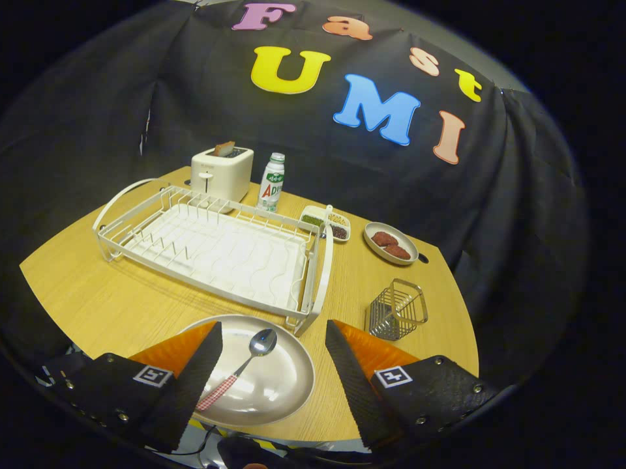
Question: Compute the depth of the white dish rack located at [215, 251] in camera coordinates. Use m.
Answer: Close to 0.406 m.

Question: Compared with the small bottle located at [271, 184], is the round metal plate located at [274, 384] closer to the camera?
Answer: yes

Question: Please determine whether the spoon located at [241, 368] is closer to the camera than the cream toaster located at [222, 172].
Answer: yes

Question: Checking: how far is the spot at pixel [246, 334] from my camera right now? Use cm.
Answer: 27.5 cm or so.

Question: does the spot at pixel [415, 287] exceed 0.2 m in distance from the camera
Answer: yes

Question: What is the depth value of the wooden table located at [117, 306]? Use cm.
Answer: Approximately 22.3 cm.

